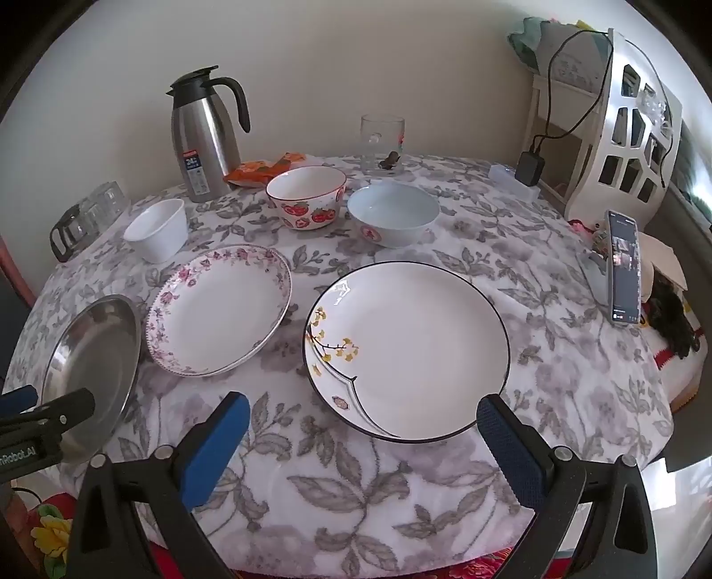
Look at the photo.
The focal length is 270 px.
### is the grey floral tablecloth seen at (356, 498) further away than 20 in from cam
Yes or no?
No.

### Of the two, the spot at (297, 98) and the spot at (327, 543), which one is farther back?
The spot at (297, 98).

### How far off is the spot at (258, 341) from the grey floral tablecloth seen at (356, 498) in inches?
Approx. 6.6 in.

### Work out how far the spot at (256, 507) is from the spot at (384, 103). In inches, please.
Approx. 28.4 in.

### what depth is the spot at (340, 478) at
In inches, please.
Approx. 7.2 in.

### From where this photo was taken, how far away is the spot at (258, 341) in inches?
Approx. 9.9 in.

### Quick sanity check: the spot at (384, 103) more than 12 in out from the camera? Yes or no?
Yes.

